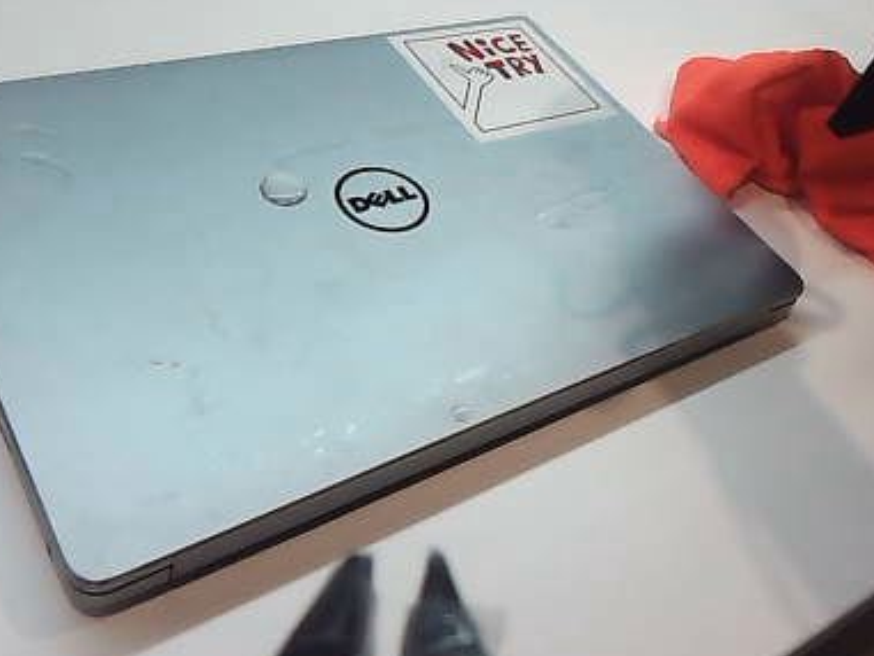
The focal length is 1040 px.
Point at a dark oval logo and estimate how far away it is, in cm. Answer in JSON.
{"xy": [384, 200], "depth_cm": 44.2}
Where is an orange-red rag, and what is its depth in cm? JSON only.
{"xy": [746, 118], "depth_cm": 55.8}
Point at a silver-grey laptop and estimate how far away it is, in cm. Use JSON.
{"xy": [262, 285], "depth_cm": 38.8}
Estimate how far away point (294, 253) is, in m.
0.405
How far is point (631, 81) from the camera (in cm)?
60.9
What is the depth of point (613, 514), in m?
0.375
